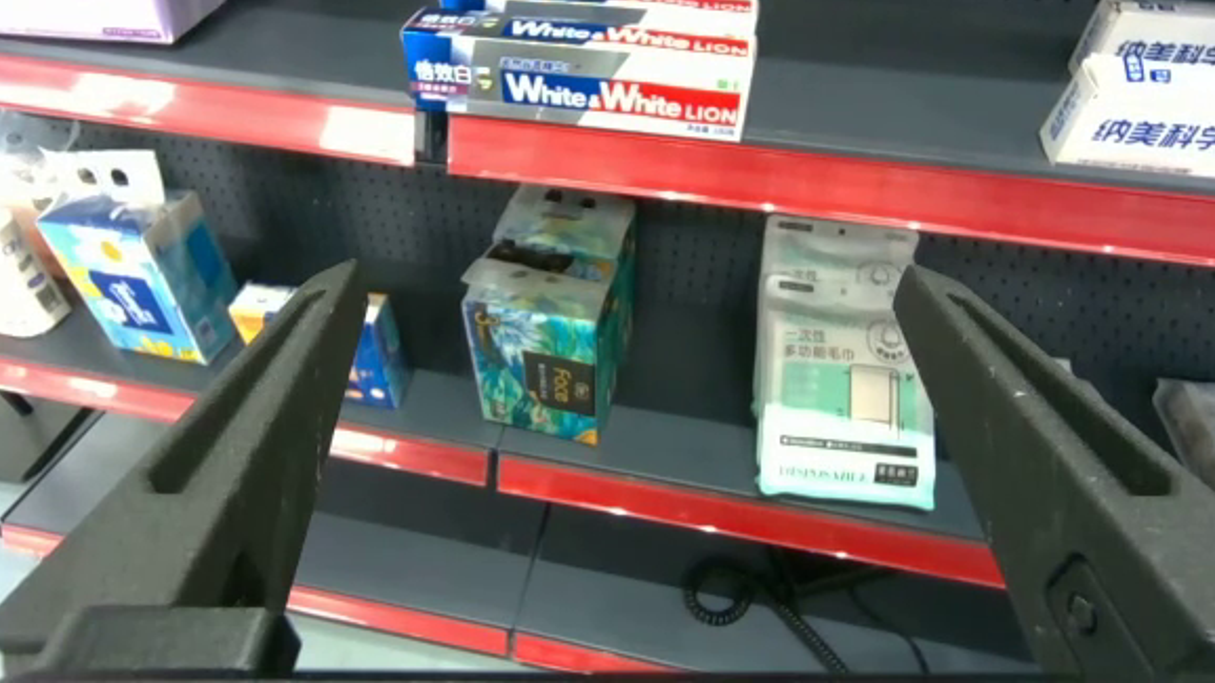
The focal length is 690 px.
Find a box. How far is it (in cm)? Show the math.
Pixel: (137, 253)
Edge pixels: (107, 196), (207, 361)
Span in pixels = sqrt((207 - 107)**2 + (361 - 196)**2) = 193 px
Real span ~ 20.2 cm
Distance = focal length * real span / span in pixels = 690 * 20.2 / 193 = 72.2 cm
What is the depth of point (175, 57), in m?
0.503
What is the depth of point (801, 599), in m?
0.983
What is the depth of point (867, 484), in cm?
68.1
